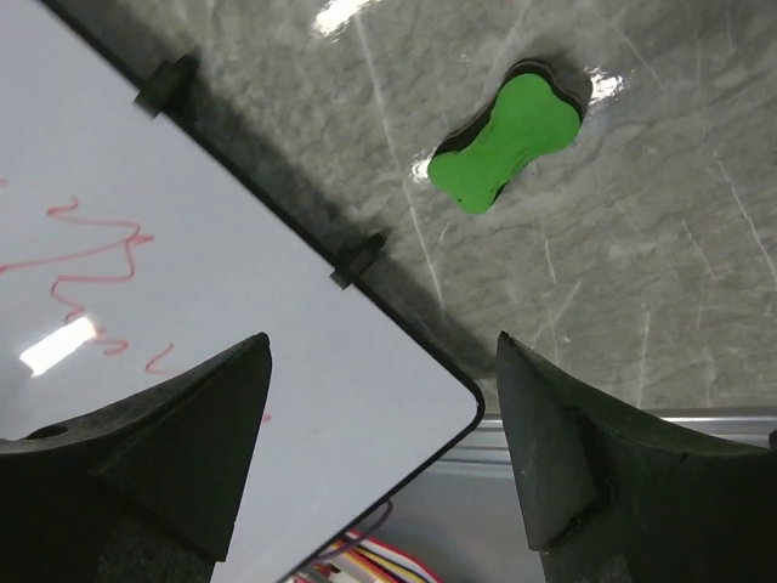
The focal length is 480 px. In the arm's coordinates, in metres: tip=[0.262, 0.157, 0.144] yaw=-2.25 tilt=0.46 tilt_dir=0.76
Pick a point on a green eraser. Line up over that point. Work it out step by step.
Green eraser: pixel (532, 118)
Where the gripper would land: (494, 172)
Error right in the image ≈ 0.012 m
Error up in the image ≈ 0.029 m
Image right, in the arm's axes = (cos(yaw), sin(yaw)) = (cos(-2.25), sin(-2.25)) = (-0.628, -0.778)
Image up, in the arm's axes = (-sin(yaw), cos(yaw)) = (0.778, -0.628)
Move = error right * image right + error up * image up = 0.012 * (-0.628, -0.778) + 0.029 * (0.778, -0.628) = (0.015, -0.028) m
New position = tip + move = (0.262, 0.157) + (0.015, -0.028) = (0.277, 0.129) m
Distance to move = sqrt(0.015^2 + (-0.028)^2) = 0.032 m
Lined up to begin with (within 0.02 m)? 0.032 >= 0.02, so no
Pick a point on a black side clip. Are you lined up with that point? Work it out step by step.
Black side clip: pixel (165, 88)
Where the gripper would land: (494, 172)
Error right in the image ≈ -0.187 m
Error up in the image ≈ 0.009 m
Image right, in the arm's axes = (cos(yaw), sin(yaw)) = (cos(-2.25), sin(-2.25)) = (-0.628, -0.778)
Image up, in the arm's axes = (-sin(yaw), cos(yaw)) = (0.778, -0.628)
Move = error right * image right + error up * image up = -0.187 * (-0.628, -0.778) + 0.009 * (0.778, -0.628) = (0.124, 0.140) m
New position = tip + move = (0.262, 0.157) + (0.124, 0.140) = (0.386, 0.297) m
Distance to move = sqrt(0.124^2 + 0.140^2) = 0.187 m
Lined up (within 0.02 m)? 0.187 >= 0.02, so no
